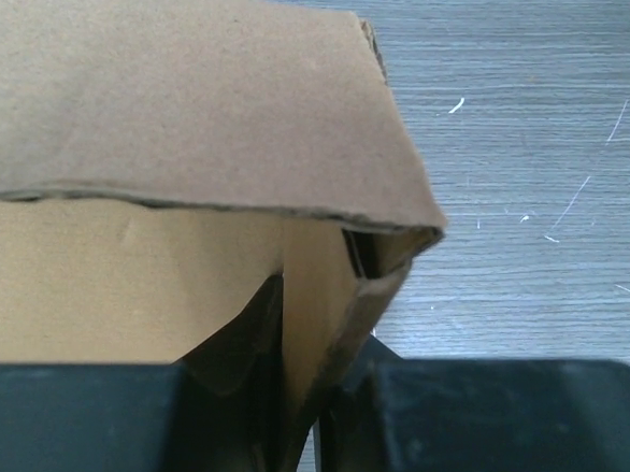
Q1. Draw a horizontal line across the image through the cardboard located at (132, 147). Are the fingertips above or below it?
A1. below

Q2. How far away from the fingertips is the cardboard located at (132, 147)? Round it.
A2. approximately 9 cm

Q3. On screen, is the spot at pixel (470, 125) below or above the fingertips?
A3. above

